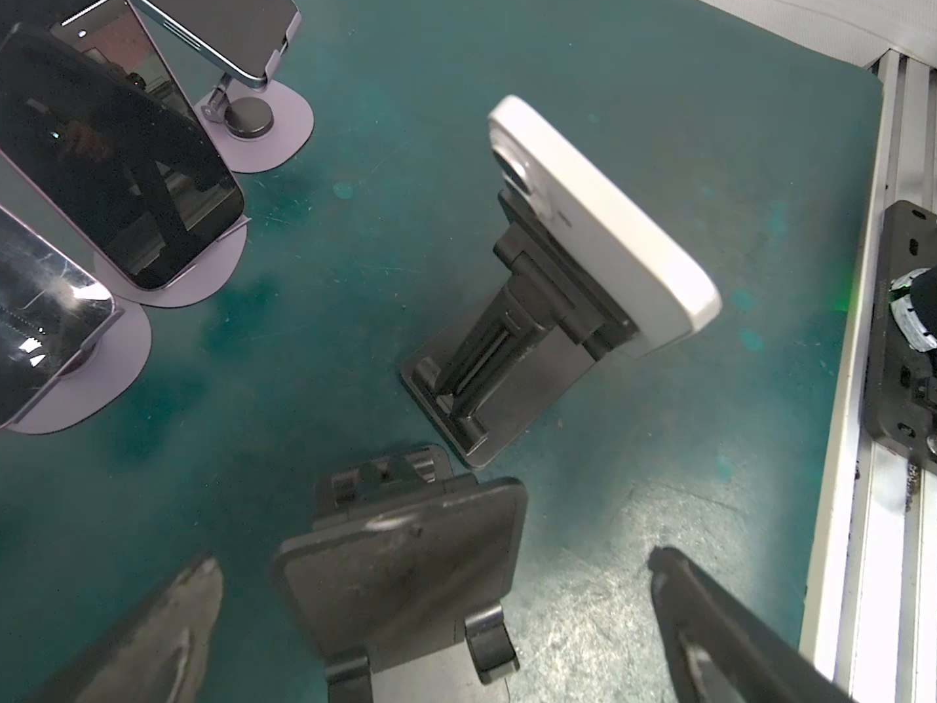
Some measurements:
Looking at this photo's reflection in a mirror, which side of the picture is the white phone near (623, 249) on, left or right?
Left.

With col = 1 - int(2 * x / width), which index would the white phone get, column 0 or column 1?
Column 0.

